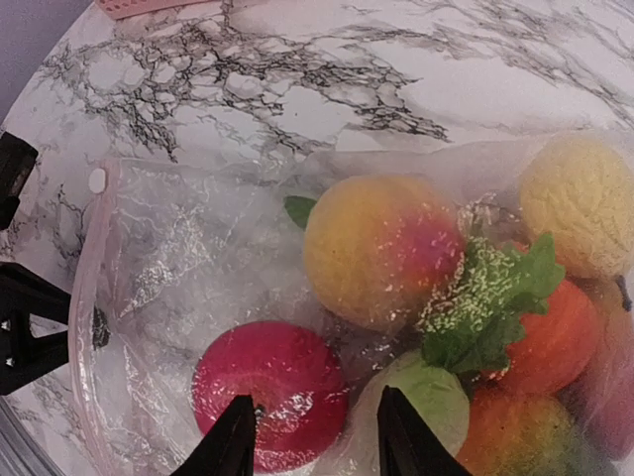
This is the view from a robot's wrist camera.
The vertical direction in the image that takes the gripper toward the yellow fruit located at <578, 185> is up.
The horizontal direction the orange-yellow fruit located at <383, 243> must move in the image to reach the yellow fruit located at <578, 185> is right.
